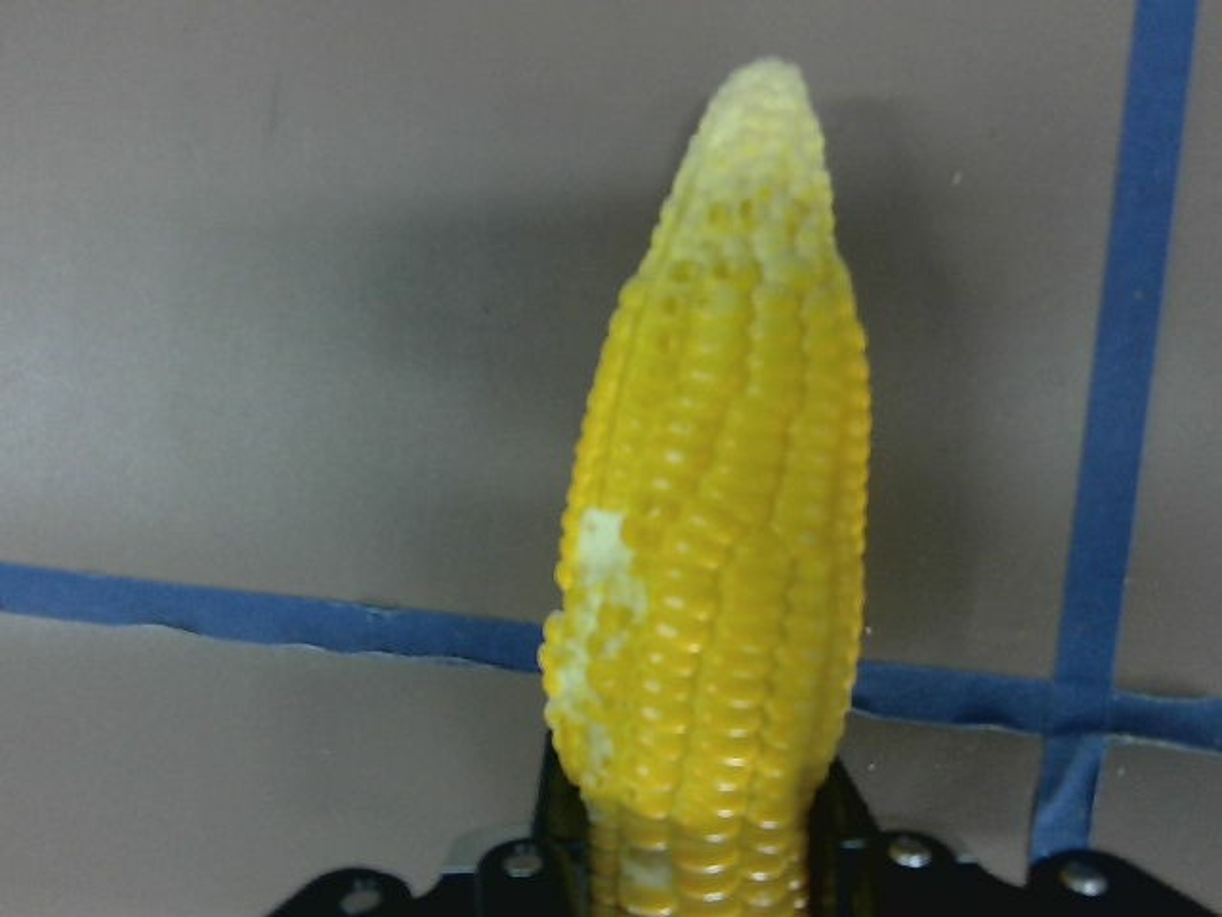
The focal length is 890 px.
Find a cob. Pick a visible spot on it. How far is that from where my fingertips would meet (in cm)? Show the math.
Where the fingertips would meet: at (684, 779), depth ~ 16.0 cm
Cob: at (716, 554), depth ~ 12.0 cm
Ahead = object depth - fingertip depth = 12.0 - 16.0 = -4.0 cm
Right of the fingertips ~ 0.1 cm
Down from the fingertips ~ -4.5 cm
Distance = sqrt(ahead**2 + right**2 + down**2) = sqrt((-4.0)**2 + 0.1**2 + (-4.5)**2) = 6.0 cm
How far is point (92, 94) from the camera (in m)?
0.167
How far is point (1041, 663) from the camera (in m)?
0.157
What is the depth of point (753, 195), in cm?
12.6
